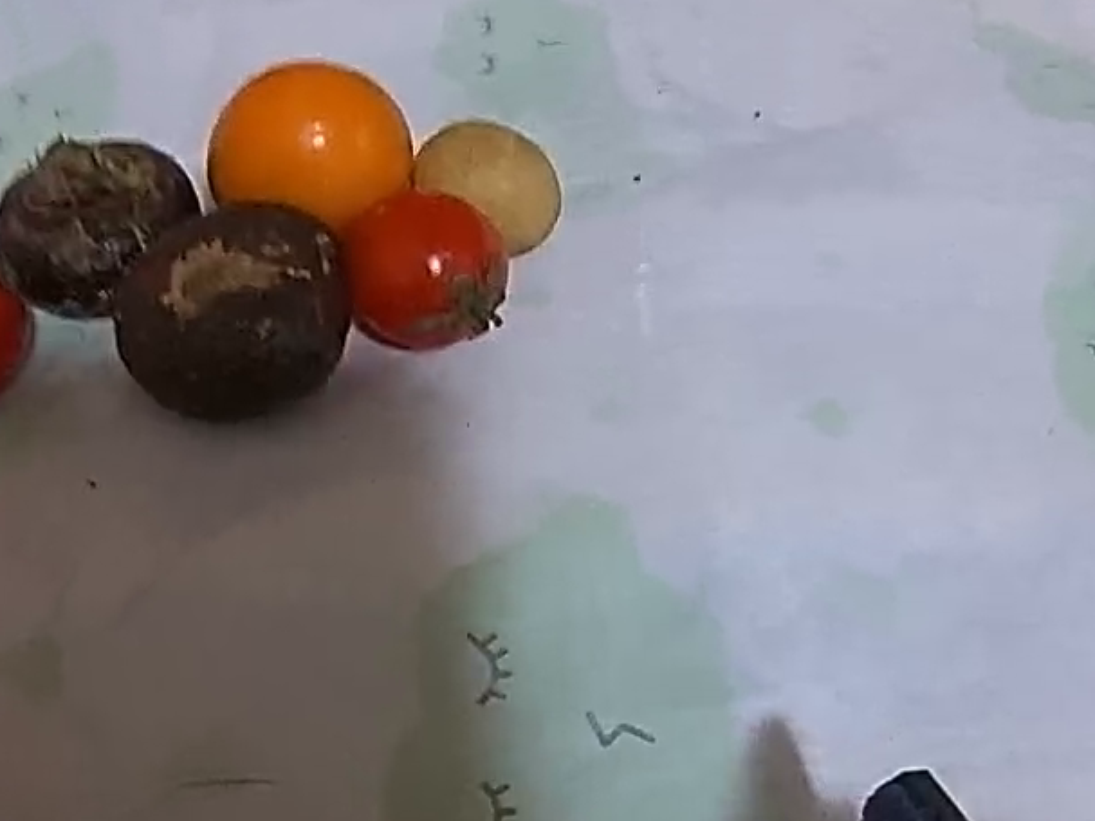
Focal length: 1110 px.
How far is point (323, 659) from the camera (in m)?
0.149
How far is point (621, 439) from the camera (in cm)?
17.1
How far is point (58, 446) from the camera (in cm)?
18.1
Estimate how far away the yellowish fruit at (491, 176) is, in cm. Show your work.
Physical size ≈ 2.8 cm
Endpoints: (433, 134), (555, 223)
Size in the image = √((555 - 433)² + (223 - 134)²) = 151 px
Distance from the camera = focal length · physical size / size in the image = 1110 · 2.8 / 151 = 20.6 cm
